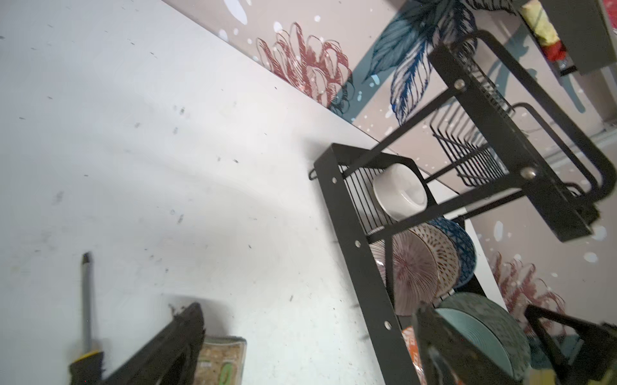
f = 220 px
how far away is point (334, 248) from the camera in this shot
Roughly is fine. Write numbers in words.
three hundred forty-nine millimetres

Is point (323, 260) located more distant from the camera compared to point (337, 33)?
no

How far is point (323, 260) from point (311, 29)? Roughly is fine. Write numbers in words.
four hundred forty-one millimetres

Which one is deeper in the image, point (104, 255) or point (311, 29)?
point (311, 29)

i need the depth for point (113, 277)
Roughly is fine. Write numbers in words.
one hundred ninety-two millimetres

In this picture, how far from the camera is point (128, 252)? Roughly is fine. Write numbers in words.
two hundred six millimetres

